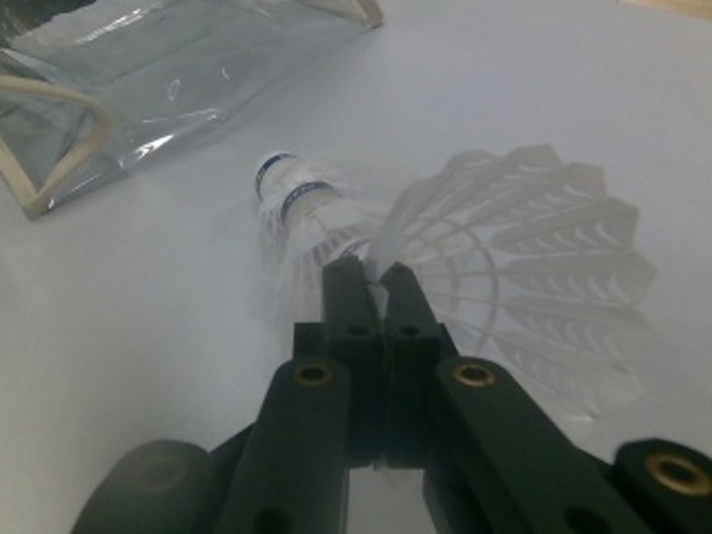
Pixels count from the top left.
(1) Camera distance of the blue-banded cork at (294, 190)?
Solution: ~18.5 cm
(2) Camera distance of the spot at pixel (81, 61)?
Solution: ~35.4 cm
(3) Camera distance of the spot at pixel (430, 386)?
Solution: ~7.4 cm
(4) Camera distance of the spot at pixel (383, 285)?
Solution: ~10.3 cm
(5) Camera distance of the spot at pixel (581, 319)?
Solution: ~13.5 cm
(6) Camera distance of the spot at pixel (486, 107)?
Solution: ~24.7 cm
